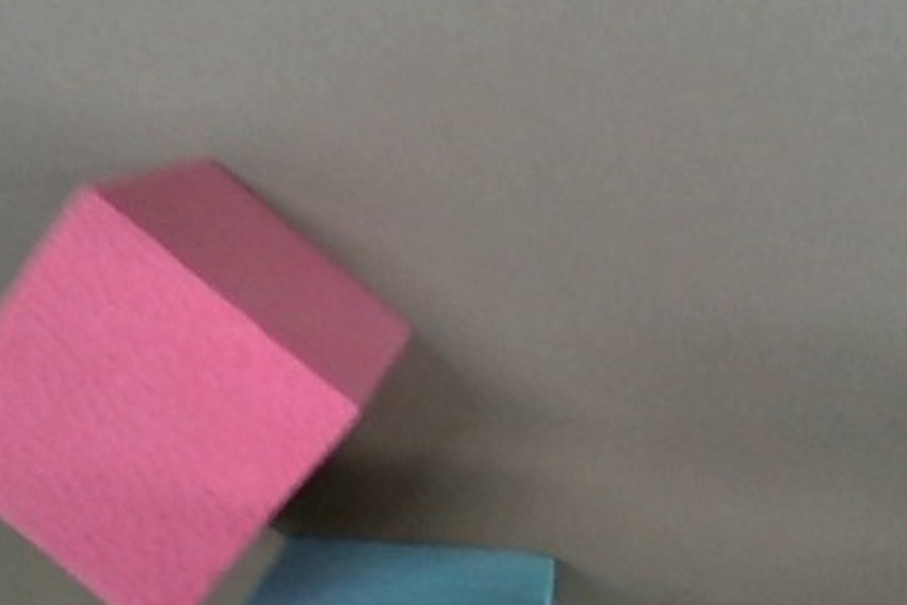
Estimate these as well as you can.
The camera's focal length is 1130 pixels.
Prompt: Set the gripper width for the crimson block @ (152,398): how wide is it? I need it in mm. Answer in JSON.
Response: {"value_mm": 59}

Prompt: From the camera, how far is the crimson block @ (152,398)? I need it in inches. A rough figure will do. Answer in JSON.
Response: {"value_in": 8}

